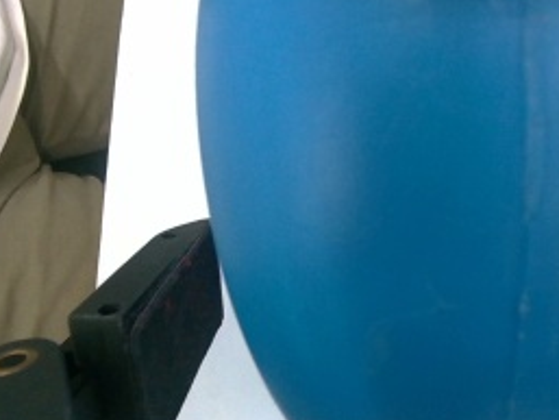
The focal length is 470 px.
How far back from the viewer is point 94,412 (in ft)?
0.229

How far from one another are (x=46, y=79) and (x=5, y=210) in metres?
0.116

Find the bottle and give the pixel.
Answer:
(466,207)

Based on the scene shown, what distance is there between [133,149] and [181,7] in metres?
0.090

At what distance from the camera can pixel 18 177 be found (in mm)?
369

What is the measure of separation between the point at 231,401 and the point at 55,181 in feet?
0.842

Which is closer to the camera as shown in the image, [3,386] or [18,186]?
[3,386]

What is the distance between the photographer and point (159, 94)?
0.816ft

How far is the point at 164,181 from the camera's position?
228mm

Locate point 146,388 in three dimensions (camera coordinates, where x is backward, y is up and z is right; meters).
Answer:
(-0.071, -0.026, -0.019)

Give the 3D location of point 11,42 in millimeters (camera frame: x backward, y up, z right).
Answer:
(-364, 118, -185)

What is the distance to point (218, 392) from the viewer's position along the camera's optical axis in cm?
18.7

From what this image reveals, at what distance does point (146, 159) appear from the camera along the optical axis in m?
0.234

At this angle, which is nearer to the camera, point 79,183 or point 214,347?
point 214,347

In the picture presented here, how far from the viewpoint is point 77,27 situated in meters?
0.398

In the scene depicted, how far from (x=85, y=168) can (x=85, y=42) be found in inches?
4.34

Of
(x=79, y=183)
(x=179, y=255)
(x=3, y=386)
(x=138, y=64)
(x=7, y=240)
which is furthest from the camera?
(x=79, y=183)

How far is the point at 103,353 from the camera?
68 mm
